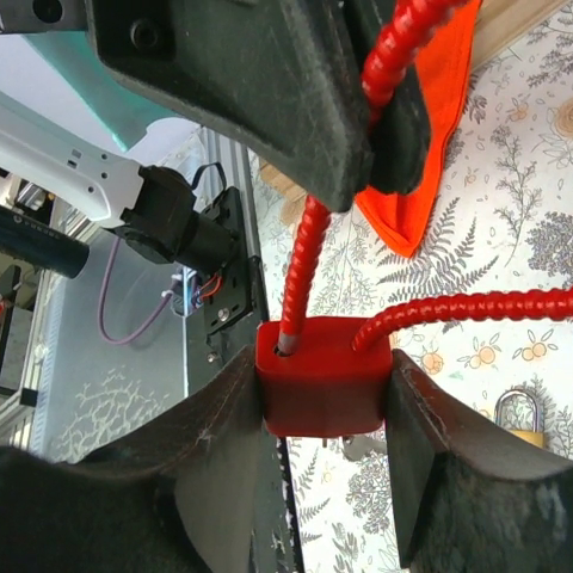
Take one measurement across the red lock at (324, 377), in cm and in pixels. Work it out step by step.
True span ≈ 3.3 cm
Edges: (324, 316), (324, 437)
Span in pixels = 437 - 316 = 121 px
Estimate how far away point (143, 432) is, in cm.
8.4
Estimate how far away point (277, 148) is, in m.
0.086
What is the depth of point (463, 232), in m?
0.422
